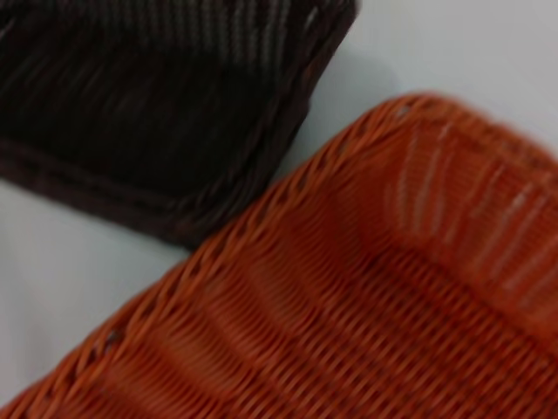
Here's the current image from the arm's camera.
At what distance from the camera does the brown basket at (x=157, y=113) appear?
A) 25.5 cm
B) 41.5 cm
B
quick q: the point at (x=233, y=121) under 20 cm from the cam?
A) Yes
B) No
B
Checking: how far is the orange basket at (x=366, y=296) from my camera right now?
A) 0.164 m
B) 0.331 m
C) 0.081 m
B
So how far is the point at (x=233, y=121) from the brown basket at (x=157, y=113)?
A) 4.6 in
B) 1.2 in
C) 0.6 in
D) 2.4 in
D
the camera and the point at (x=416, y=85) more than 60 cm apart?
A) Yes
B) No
B
